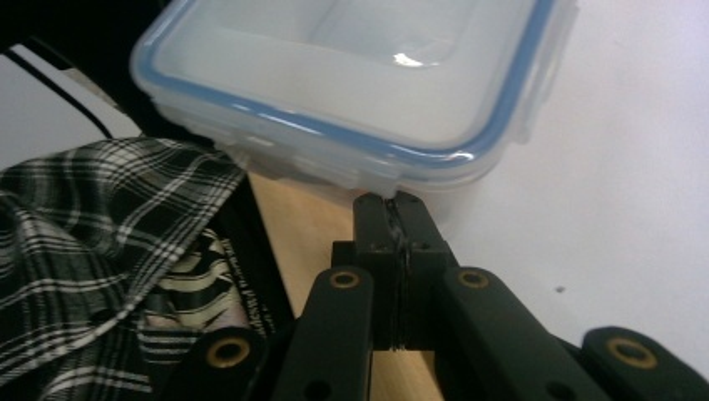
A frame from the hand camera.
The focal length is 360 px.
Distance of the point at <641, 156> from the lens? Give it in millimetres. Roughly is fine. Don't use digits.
One hundred forty-three millimetres

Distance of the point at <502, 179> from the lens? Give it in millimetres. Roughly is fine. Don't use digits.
One hundred fifty-one millimetres

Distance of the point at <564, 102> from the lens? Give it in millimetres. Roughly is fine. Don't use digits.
One hundred sixty millimetres

